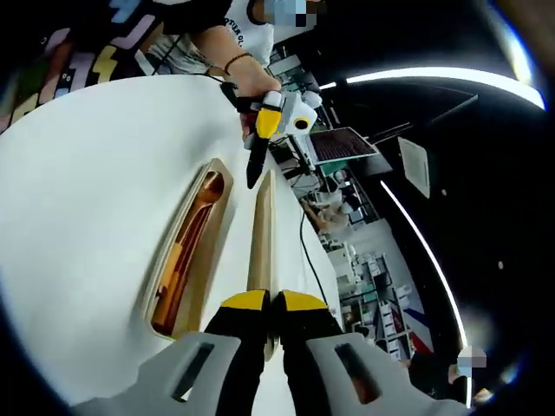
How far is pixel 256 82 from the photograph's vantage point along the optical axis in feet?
0.889

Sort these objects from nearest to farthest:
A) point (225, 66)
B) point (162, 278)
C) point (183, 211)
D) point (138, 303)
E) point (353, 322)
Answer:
point (138, 303) → point (162, 278) → point (183, 211) → point (225, 66) → point (353, 322)

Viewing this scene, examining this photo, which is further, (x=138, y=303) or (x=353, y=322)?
(x=353, y=322)

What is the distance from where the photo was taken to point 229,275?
22.9cm

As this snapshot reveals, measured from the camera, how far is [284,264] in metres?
0.405

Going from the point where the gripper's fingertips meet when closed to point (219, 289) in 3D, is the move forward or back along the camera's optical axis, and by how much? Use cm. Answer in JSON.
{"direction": "forward", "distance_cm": 7.3}

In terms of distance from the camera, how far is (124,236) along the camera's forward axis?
117 mm

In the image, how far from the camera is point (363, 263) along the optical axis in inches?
182.07

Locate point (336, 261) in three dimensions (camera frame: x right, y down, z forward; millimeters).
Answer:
(1140, 989, 3150)

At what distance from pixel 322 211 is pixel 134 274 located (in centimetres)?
229.9

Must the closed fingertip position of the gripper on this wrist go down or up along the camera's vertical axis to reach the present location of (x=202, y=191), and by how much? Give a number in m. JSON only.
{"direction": "up", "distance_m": 0.077}

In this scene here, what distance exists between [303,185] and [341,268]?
1928 millimetres

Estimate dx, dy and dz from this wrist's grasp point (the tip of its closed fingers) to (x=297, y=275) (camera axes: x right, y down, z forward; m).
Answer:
(0.049, 0.123, 0.331)

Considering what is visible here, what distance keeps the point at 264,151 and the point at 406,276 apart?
5262 millimetres

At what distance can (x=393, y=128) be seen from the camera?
25.77 inches

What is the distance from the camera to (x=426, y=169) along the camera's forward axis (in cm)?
212.1

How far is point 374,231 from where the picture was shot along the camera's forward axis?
5.145 meters

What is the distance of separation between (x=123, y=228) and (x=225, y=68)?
339mm

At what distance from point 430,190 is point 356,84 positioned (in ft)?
10.273

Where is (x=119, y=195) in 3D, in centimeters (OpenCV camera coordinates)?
(-14.2, -1.1, 12.2)

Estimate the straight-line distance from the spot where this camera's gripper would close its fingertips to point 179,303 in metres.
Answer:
0.104

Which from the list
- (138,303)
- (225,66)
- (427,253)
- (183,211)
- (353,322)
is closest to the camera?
(138,303)

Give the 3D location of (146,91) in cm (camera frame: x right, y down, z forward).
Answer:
(-18.5, -16.8, 17.5)

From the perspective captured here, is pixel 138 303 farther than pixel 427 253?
No

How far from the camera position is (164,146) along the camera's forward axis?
19.4cm

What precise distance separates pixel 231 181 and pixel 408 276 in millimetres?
5296

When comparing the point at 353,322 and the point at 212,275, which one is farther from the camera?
the point at 353,322
